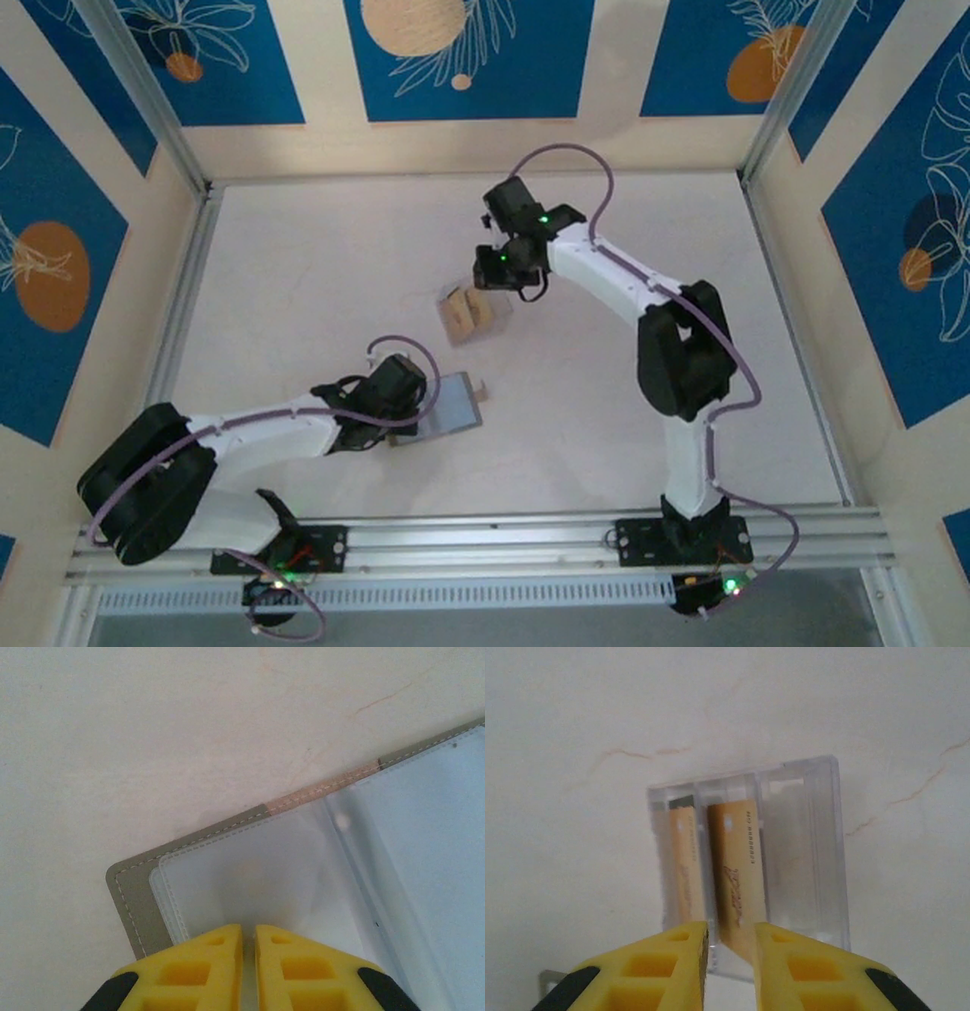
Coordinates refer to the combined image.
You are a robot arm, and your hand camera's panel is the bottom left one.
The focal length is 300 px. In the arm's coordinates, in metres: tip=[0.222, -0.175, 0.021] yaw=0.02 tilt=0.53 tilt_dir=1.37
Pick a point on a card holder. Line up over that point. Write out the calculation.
Card holder: at (135, 891)
Spot straight below the gripper: (245, 933)
Error right in the picture ≈ -0.037 m
Error up in the picture ≈ 0.015 m
Picture right, in the arm's axes = (cos(yaw), sin(yaw)) = (cos(0.02), sin(0.02)) = (1.000, 0.020)
Picture up, in the arm's axes = (-sin(yaw), cos(yaw)) = (-0.020, 1.000)
Move = error right × picture right + error up × picture up = -0.037 × (1.000, 0.020) + 0.015 × (-0.020, 1.000) = (-0.037, 0.014) m
Target = tip + move = (0.222, -0.175) + (-0.037, 0.014) = (0.185, -0.161) m
Length of the move = √((-0.037)² + 0.014²) = 0.040 m
Already lined up (within 0.02 m)? 0.040 ≥ 0.02, so no
